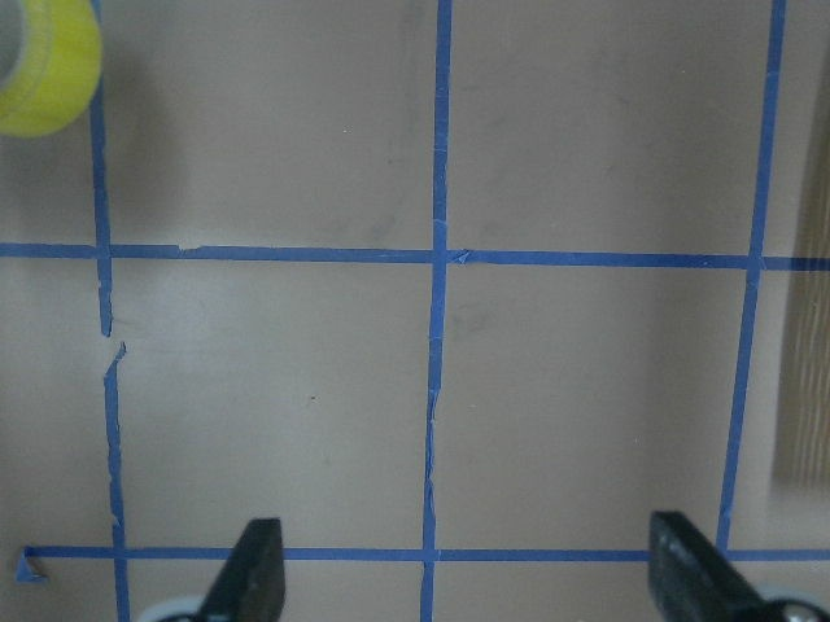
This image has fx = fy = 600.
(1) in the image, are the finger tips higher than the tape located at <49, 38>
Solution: No.
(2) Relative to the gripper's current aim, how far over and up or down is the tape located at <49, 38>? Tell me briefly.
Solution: 22.1 cm left and 19.1 cm up should do it.
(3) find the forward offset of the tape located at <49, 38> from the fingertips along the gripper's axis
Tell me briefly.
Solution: Roughly 20.0 cm ahead of the tips.
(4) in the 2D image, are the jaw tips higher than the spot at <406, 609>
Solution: Yes.
